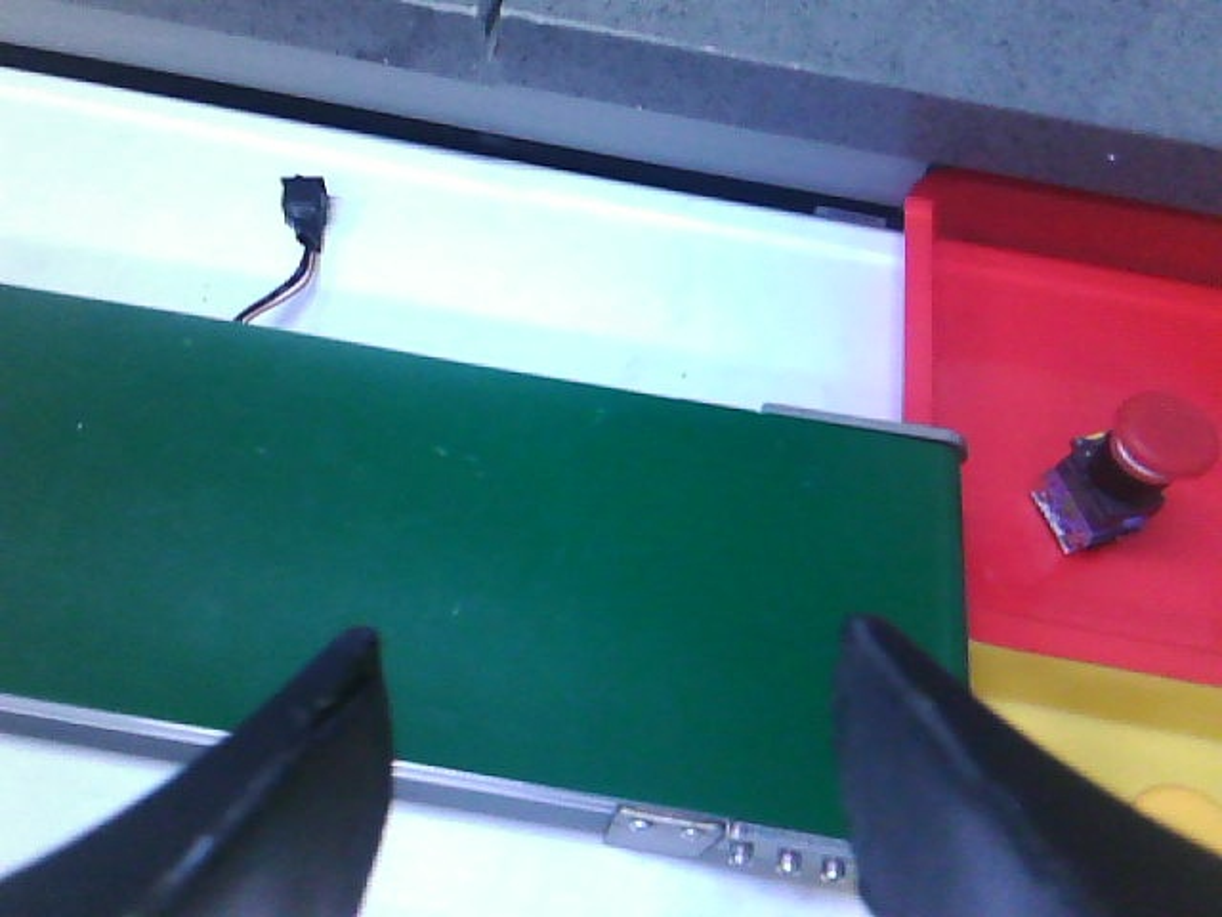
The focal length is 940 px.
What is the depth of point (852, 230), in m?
0.50
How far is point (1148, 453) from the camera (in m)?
0.35
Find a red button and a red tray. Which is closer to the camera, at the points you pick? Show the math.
Red button: at (1165, 440), depth ~ 35.1 cm
Red tray: at (1058, 304), depth ~ 48.2 cm
Depths: 35.1 < 48.2
Closer to the camera: red button
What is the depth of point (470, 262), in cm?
46.8
